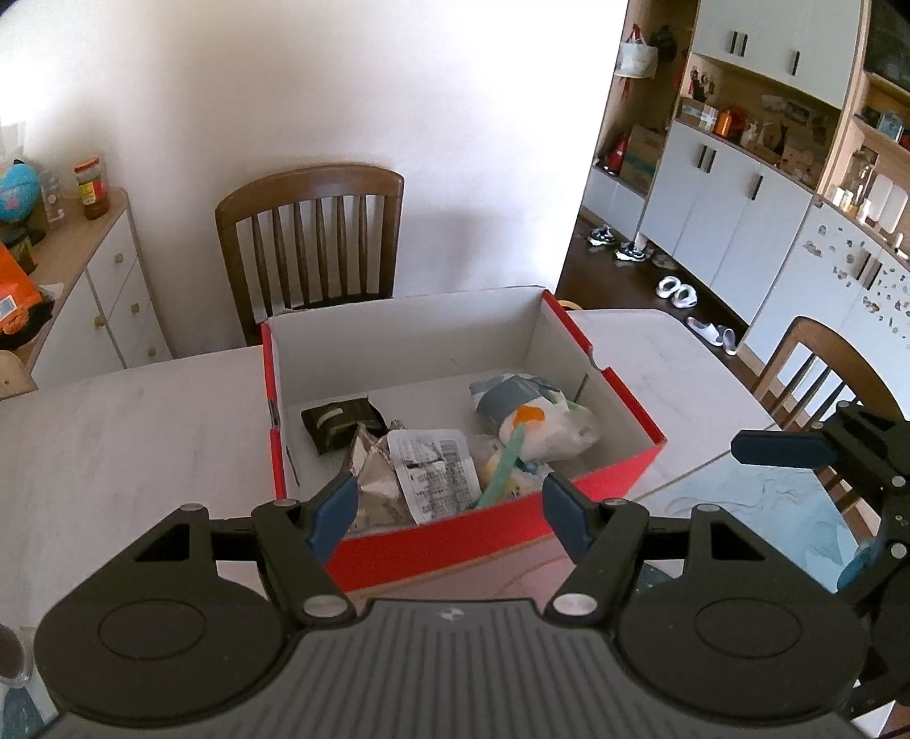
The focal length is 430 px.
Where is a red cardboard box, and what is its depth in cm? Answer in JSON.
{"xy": [455, 546], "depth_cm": 27.6}
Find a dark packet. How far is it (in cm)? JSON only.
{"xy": [342, 421], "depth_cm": 36.6}
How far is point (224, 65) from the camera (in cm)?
62.9
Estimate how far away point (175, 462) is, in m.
0.341
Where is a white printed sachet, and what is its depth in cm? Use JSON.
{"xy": [435, 475], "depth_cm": 32.8}
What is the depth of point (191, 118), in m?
0.681
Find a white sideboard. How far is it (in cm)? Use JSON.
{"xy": [103, 296], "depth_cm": 61.3}
